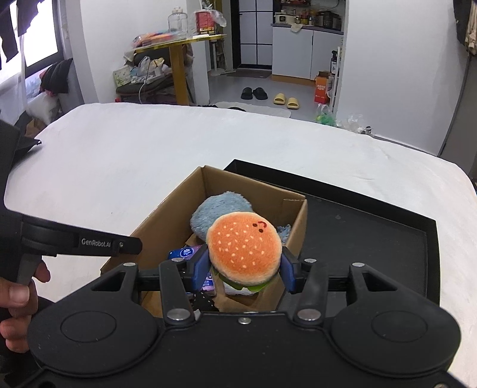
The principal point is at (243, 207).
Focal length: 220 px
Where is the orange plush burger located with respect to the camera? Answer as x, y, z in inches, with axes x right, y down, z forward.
(0.0, 1.0, 4.6)
